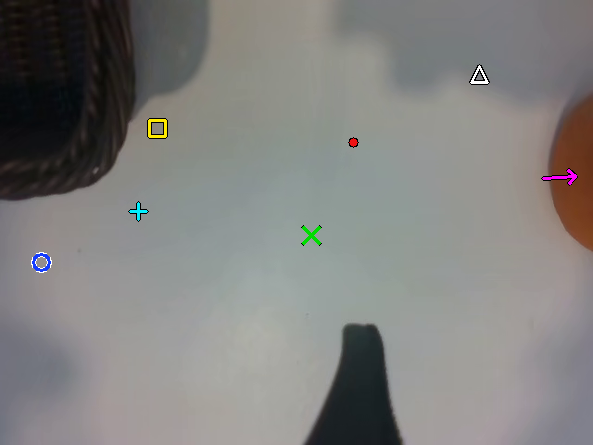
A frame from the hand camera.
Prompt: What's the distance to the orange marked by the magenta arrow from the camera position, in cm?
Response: 21.0 cm

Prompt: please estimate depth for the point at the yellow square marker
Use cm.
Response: 23.2 cm

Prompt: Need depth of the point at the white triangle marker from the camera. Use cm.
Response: 22.2 cm

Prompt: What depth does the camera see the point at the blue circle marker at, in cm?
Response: 23.8 cm

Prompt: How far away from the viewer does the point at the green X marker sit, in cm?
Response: 23.0 cm

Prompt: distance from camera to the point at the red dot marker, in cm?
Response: 22.6 cm

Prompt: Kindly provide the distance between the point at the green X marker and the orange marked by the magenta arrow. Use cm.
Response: 12.0 cm

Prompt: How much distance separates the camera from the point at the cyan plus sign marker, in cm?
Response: 23.4 cm

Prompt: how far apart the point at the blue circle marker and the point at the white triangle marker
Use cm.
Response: 23.0 cm

